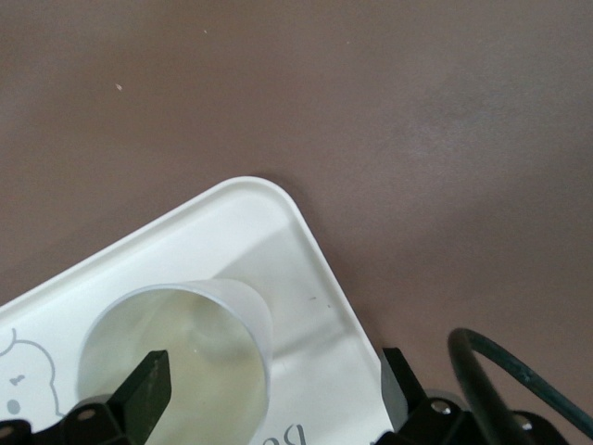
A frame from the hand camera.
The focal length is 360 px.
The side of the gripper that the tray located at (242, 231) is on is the left.
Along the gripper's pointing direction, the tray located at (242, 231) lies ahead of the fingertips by 5.8 cm.
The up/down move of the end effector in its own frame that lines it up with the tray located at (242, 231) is 4.9 cm up.
